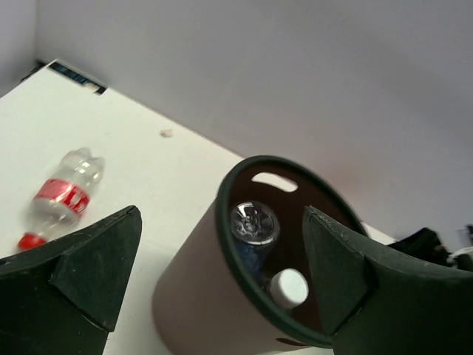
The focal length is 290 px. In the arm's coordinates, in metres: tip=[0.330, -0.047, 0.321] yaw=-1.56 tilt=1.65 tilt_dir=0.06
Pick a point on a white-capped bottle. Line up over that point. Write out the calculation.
White-capped bottle: at (289, 287)
Where the gripper would land: (93, 352)
Gap right in the picture ≈ 0.114 m
Gap up in the picture ≈ 0.020 m
Picture right, in the arm's axes = (cos(yaw), sin(yaw)) = (cos(-1.56), sin(-1.56)) = (0.011, -1.000)
Picture up, in the arm's axes = (-sin(yaw), cos(yaw)) = (1.000, 0.011)
Move = gap right × picture right + gap up × picture up = 0.114 × (0.011, -1.000) + 0.020 × (1.000, 0.011) = (0.021, -0.114) m
Goal = tip + move = (0.330, -0.047) + (0.021, -0.114) = (0.351, -0.161) m
Length of the move = √(0.021² + (-0.114)²) = 0.116 m
Lined up before the move (within 0.02 m)? 0.116 ≥ 0.02, so no
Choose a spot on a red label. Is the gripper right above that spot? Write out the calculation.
Red label: at (58, 198)
Where the gripper would land: (93, 352)
Gap right in the picture ≈ -0.106 m
Gap up in the picture ≈ 0.151 m
Picture right, in the arm's axes = (cos(yaw), sin(yaw)) = (cos(-1.56), sin(-1.56)) = (0.011, -1.000)
Picture up, in the arm's axes = (-sin(yaw), cos(yaw)) = (1.000, 0.011)
Move = gap right × picture right + gap up × picture up = -0.106 × (0.011, -1.000) + 0.151 × (1.000, 0.011) = (0.150, 0.108) m
Goal = tip + move = (0.330, -0.047) + (0.150, 0.108) = (0.480, 0.061) m
Length of the move = √(0.150² + 0.108²) = 0.185 m
Lined up (within 0.02 m)? 0.185 ≥ 0.02, so no
